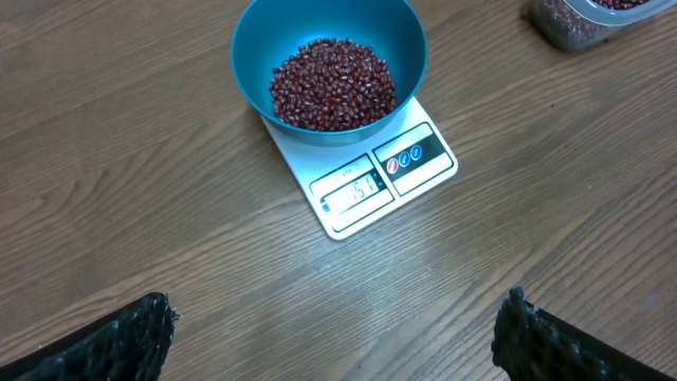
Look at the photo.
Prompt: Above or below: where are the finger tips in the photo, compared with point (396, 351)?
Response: In the photo, the finger tips are above point (396, 351).

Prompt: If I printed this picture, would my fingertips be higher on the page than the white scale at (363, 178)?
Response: No.

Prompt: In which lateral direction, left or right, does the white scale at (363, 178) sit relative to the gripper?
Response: Right, judging by the image.

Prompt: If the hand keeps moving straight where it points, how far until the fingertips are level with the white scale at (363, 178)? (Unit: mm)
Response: Looks like 244 millimetres.

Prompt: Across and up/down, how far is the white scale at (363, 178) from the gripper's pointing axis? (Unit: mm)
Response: Move 23 millimetres to the right and 67 millimetres down.

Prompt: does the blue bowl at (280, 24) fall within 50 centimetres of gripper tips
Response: yes

